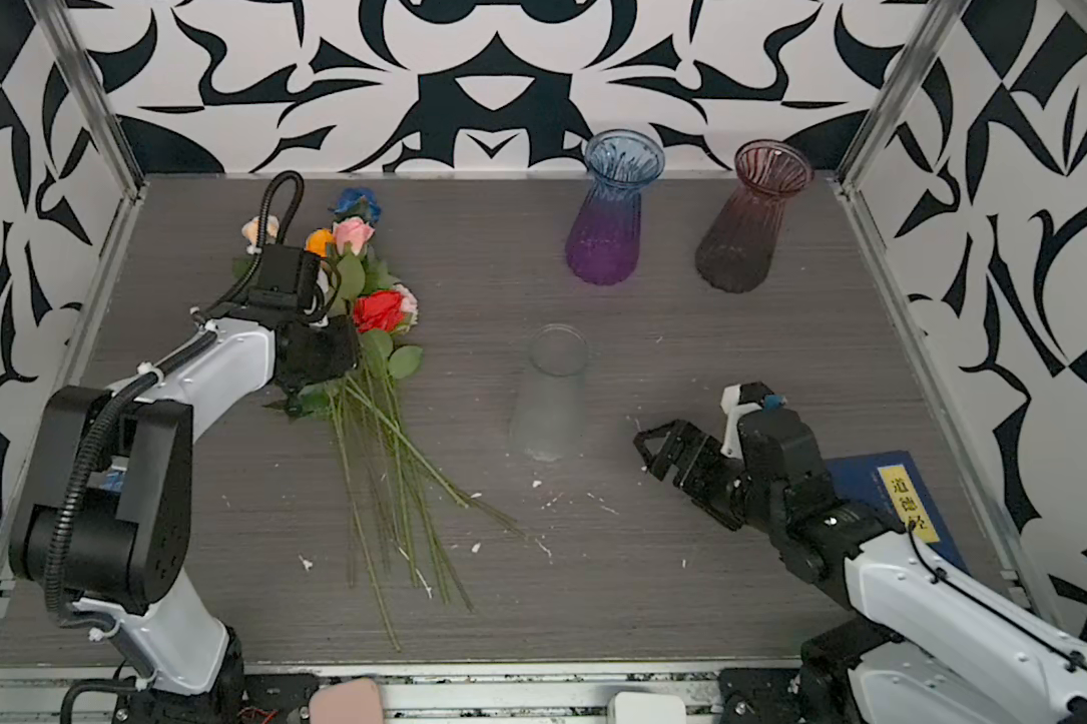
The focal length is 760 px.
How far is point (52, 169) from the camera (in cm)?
107.0
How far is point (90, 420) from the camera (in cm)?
51.8
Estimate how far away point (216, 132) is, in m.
1.216
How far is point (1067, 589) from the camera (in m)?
0.845
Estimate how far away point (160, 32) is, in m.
1.087
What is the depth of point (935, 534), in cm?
85.9
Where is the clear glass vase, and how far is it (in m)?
(546, 421), 0.940 m
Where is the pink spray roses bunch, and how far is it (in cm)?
(412, 519), 88.3 cm
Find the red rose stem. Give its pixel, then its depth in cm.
(380, 312), 97.0 cm
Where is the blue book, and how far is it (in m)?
(893, 481), 0.896 m
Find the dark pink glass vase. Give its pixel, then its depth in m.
(737, 251), 1.057 m
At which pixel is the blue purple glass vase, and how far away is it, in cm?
(607, 226), 110.6 cm
